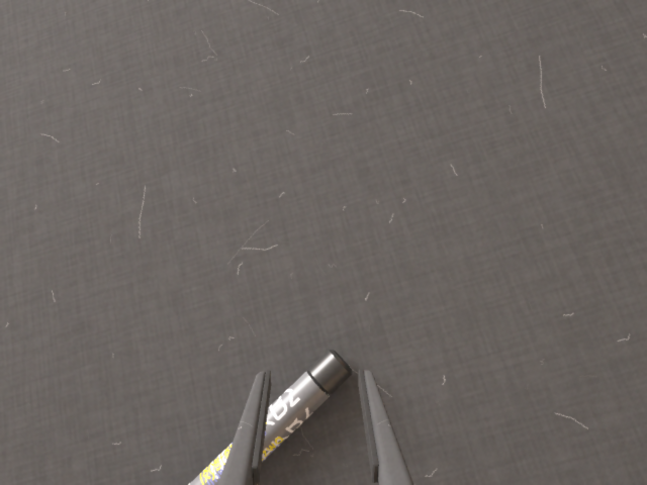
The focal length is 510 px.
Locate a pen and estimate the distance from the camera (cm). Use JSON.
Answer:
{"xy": [290, 408], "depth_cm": 16.0}

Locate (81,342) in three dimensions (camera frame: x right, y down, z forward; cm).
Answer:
(-8.9, 3.7, 18.9)

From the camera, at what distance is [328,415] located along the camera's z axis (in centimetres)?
16.8

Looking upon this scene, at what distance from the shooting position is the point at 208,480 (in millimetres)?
159

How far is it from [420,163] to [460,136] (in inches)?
0.69

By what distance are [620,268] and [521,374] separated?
0.047 meters

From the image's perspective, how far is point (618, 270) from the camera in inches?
6.50

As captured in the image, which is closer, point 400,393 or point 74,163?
point 400,393

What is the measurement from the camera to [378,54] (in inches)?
7.89

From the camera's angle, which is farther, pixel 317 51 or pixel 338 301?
pixel 317 51

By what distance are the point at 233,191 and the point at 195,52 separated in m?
0.066

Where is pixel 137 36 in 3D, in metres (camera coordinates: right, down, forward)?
(-0.080, -0.089, 0.222)

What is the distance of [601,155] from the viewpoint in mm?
176

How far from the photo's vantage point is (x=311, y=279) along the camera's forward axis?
0.181 m

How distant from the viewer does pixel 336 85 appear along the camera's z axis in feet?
0.655

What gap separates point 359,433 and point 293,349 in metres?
0.035

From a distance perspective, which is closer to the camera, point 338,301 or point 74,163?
point 338,301

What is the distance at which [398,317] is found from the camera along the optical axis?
173 mm
